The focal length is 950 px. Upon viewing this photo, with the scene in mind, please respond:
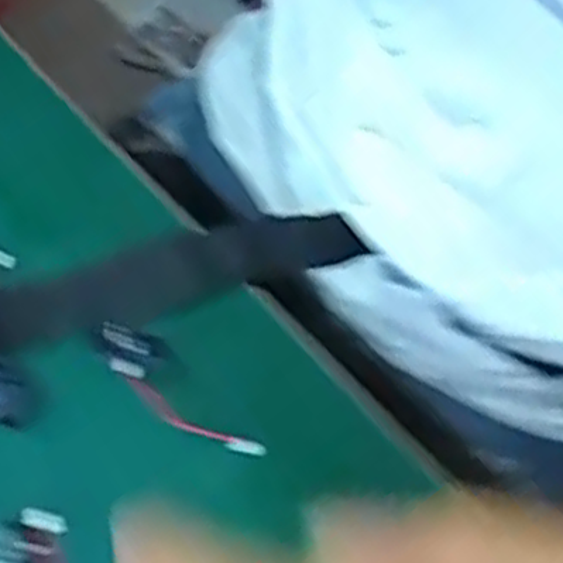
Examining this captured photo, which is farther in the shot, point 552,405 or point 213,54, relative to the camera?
point 213,54

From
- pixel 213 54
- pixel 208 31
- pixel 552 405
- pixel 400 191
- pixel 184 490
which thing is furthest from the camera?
pixel 208 31

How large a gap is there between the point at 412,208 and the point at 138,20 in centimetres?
88.7

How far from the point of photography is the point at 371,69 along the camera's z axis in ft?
1.308

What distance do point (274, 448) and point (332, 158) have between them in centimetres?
15.4

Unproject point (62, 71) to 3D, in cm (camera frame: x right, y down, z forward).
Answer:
(-26.6, -25.6, 112.2)

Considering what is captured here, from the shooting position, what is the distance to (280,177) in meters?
0.472

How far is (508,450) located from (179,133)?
9.26 inches

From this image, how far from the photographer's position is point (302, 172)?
18.06 inches

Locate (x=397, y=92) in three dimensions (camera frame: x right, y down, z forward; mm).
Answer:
(47, -78, 394)

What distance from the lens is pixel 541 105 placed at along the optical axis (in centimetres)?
36.3

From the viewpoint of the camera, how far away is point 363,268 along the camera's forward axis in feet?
1.460

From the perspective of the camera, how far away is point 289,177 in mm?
467

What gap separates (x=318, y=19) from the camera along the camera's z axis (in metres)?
0.418

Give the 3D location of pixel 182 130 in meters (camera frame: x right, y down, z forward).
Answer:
(-0.055, -0.084, 0.518)

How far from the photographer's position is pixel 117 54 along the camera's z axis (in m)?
1.169

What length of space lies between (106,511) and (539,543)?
0.608 feet

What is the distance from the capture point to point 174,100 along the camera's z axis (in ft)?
1.753

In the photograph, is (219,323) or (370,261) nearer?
(219,323)

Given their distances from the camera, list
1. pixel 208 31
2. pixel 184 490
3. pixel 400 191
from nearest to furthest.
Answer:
pixel 184 490 < pixel 400 191 < pixel 208 31

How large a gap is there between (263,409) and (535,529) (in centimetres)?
16.6

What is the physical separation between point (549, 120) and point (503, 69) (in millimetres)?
26
